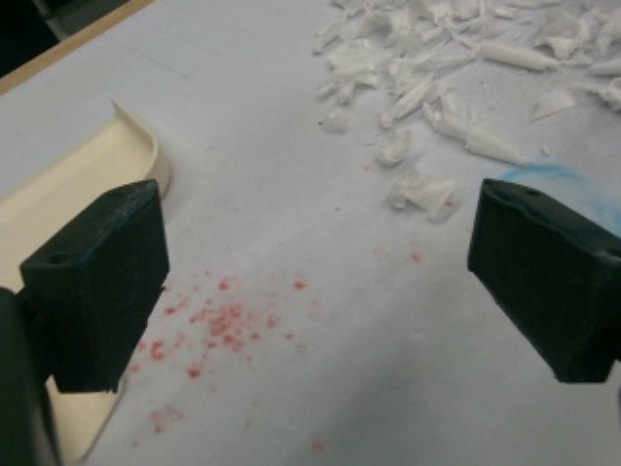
**Question:** How far from the camera would you say the spot at (32, 284) is? Give it in centimetres. Number only.
**Answer:** 6.9

**Question:** How far does the spot at (358, 76) lie from the point of view of this shot? Give it in centimetres. Number only.
**Answer:** 23.7

**Question:** I'm trying to figure out how much farther back the spot at (103, 129) is than the spot at (590, 152). Any idea? Give it in centimetres. Number only.
**Answer:** 8.3

**Question:** Does the gap between the lens and the spot at (173, 414) exceed 20 cm? (Y/N)
**Answer:** N.

**Question:** I need the actual distance from the spot at (103, 129) to the spot at (117, 183), not the on-screen one. Give it in centimetres. Number only.
**Answer:** 5.4

**Question:** What's the distance to the spot at (117, 183) from the camera position? Give it in centimetres. Number only.
**Answer:** 22.5

**Question:** What's the z-distance of the spot at (521, 179) from the camera? Give it in centimetres. Number only.
**Answer:** 17.2

